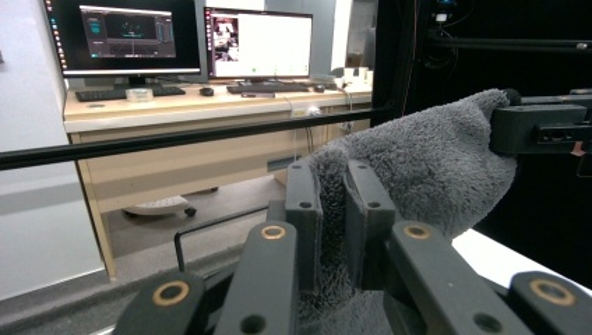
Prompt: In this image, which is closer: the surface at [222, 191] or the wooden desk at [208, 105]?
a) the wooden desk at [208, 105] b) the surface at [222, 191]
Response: a

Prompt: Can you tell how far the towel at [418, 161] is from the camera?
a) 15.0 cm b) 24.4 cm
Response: a

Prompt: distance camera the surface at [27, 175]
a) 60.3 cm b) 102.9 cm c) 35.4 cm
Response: b

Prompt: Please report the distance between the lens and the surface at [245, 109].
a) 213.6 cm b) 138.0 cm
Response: b

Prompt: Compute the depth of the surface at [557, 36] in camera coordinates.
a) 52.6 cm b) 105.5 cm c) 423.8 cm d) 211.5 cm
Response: b

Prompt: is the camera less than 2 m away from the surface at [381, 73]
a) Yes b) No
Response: a

